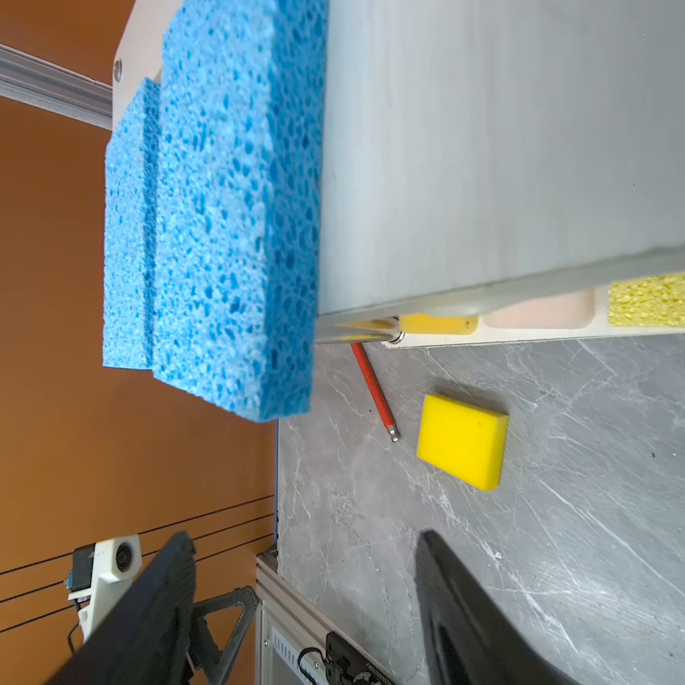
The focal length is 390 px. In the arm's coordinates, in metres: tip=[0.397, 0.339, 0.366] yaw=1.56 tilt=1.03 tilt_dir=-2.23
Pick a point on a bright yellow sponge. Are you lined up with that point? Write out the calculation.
Bright yellow sponge: at (462, 431)
Spot straight below the gripper: (651, 420)
Error right in the image ≈ -0.146 m
Error up in the image ≈ -0.024 m
Image right, in the arm's axes = (cos(yaw), sin(yaw)) = (cos(1.56), sin(1.56)) = (0.011, 1.000)
Image up, in the arm's axes = (-sin(yaw), cos(yaw)) = (-1.000, 0.011)
Move = error right × image right + error up × image up = -0.146 × (0.011, 1.000) + (-0.024) × (-1.000, 0.011) = (0.022, -0.146) m
New position = tip + move = (0.397, 0.339) + (0.022, -0.146) = (0.419, 0.193) m
Distance to move = √(0.022² + (-0.146)²) = 0.148 m
Lined up (within 0.02 m)? 0.148 ≥ 0.02, so no
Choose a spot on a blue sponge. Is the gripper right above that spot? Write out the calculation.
Blue sponge: at (135, 138)
Spot straight below the gripper: (651, 420)
Error right in the image ≈ -0.101 m
Error up in the image ≈ 0.139 m
Image right, in the arm's axes = (cos(yaw), sin(yaw)) = (cos(1.56), sin(1.56)) = (0.011, 1.000)
Image up, in the arm's axes = (-sin(yaw), cos(yaw)) = (-1.000, 0.011)
Move = error right × image right + error up × image up = -0.101 × (0.011, 1.000) + 0.139 × (-1.000, 0.011) = (-0.140, -0.099) m
New position = tip + move = (0.397, 0.339) + (-0.140, -0.099) = (0.257, 0.240) m
Distance to move = √((-0.140)² + (-0.099)²) = 0.171 m
Lined up (within 0.02 m)? 0.171 ≥ 0.02, so no
